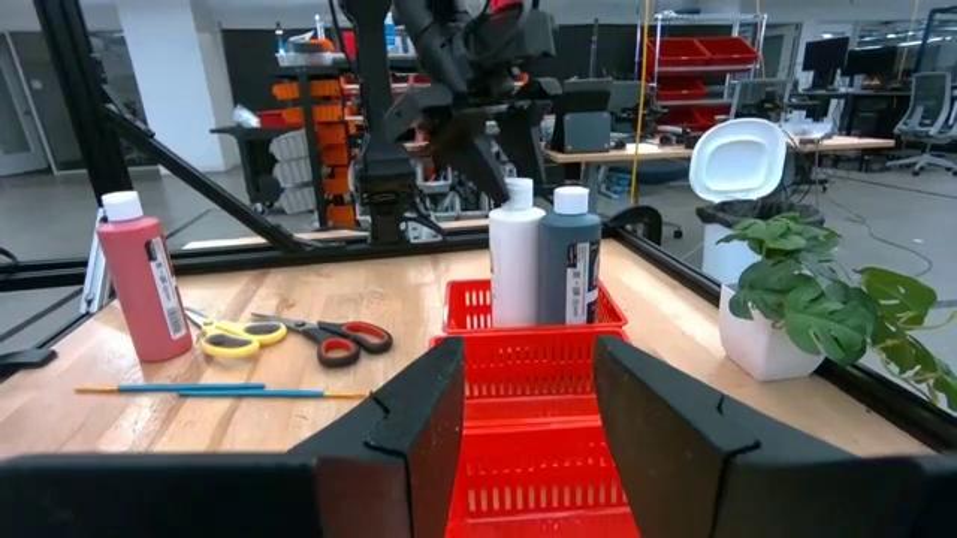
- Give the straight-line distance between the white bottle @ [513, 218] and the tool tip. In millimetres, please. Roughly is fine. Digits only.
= 283
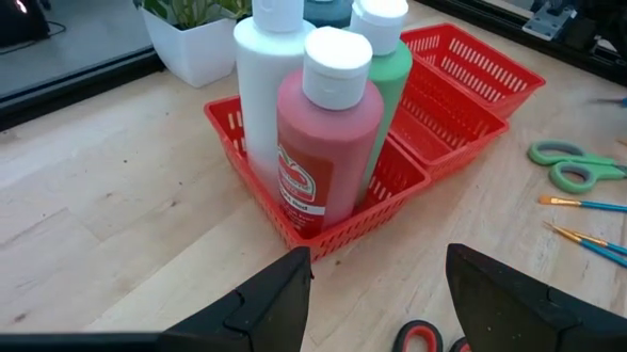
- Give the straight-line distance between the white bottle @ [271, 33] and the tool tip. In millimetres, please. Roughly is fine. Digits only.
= 137
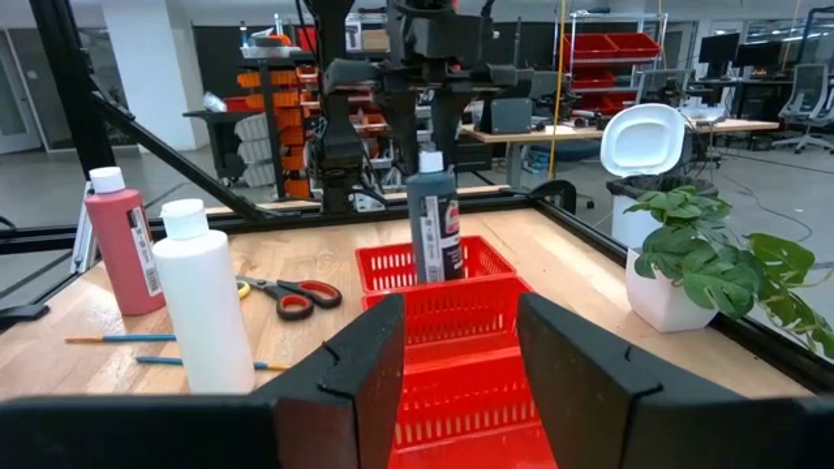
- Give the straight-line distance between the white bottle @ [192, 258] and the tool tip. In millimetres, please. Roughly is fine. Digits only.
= 246
